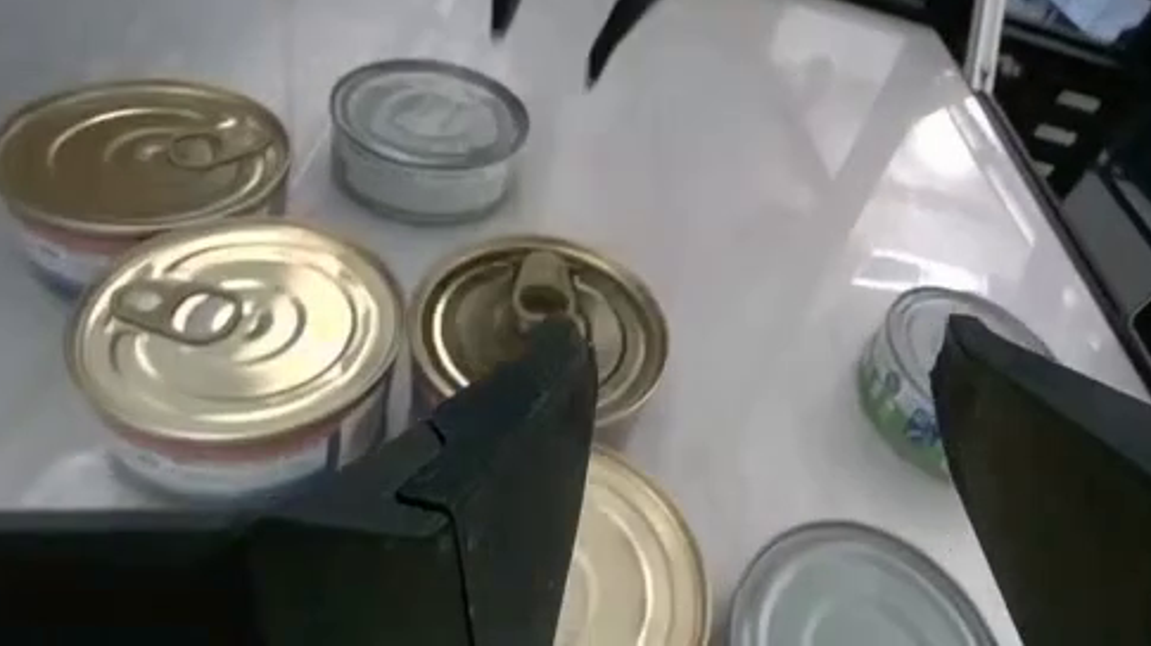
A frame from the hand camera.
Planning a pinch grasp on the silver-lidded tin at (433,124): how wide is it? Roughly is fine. The silver-lidded tin at (433,124) measures 79 mm across.
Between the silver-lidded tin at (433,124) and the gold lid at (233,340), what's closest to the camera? In the depth comparison of the silver-lidded tin at (433,124) and the gold lid at (233,340), the closer one is the gold lid.
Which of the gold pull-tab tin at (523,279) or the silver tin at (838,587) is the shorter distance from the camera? Of the gold pull-tab tin at (523,279) and the silver tin at (838,587), the one in front from the camera's view is the silver tin.
